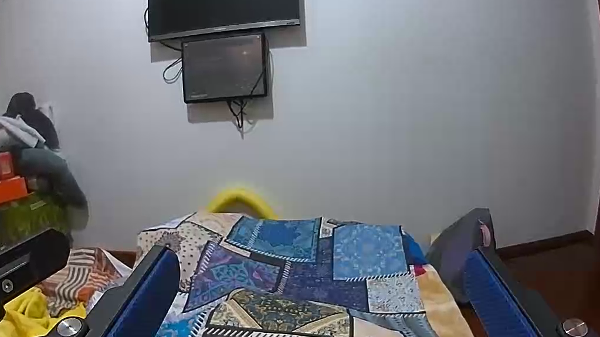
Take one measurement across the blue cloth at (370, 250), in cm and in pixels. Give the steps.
Actual size ~ 19.1 cm
Edges: (333, 253), (403, 248)
Apparent size = sqrt((403 - 333)**2 + (253 - 248)**2) = 70 px
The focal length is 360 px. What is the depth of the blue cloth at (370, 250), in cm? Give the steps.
Distance from the camera = focal length * actual size / apparent size = 360 * 19.1 / 70 = 98.2 cm
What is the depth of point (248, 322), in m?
0.55
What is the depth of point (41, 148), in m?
1.49
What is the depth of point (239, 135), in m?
1.68
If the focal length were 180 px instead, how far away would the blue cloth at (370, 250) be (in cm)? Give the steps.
Distance from the camera = focal length * actual size / apparent size = 180 * 19.1 / 70 = 49.1 cm
